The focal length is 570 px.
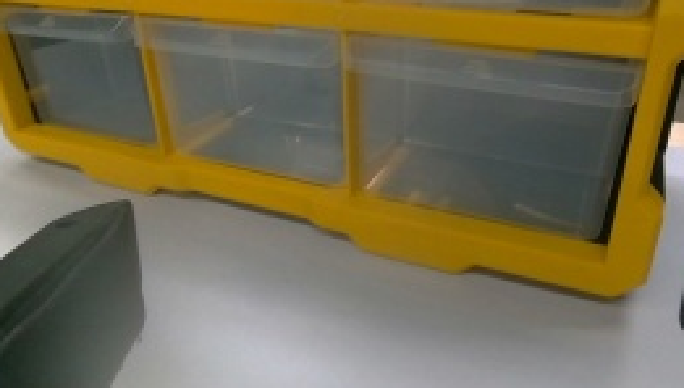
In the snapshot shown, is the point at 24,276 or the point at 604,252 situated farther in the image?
the point at 604,252

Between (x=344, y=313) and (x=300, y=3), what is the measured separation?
13.6 centimetres

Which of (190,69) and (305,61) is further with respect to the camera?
(190,69)

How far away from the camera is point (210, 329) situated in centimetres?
24.2

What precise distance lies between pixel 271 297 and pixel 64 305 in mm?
189

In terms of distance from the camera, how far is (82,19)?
30.9cm

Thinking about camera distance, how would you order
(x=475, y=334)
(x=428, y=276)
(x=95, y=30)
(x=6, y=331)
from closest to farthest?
(x=6, y=331) → (x=475, y=334) → (x=428, y=276) → (x=95, y=30)

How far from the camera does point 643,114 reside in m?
0.20

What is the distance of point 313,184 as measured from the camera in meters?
0.30

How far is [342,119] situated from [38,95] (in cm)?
22.4

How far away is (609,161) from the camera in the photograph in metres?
0.23

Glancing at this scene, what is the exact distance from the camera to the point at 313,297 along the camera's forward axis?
25.7 cm

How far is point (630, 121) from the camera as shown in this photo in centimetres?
21.6

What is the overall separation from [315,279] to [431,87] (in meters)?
0.10

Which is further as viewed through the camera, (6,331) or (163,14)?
(163,14)

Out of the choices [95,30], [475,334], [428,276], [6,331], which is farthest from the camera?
[95,30]

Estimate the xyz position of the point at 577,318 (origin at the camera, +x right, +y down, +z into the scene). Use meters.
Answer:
(0.100, 0.052, 0.238)

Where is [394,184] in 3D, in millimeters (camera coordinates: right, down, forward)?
(26, -5, 278)

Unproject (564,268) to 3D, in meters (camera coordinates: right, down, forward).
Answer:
(0.095, 0.032, 0.240)

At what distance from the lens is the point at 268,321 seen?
0.802ft

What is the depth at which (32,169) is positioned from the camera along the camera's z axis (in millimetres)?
381

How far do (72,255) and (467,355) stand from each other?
0.585 ft

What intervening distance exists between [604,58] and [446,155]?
3.19 inches
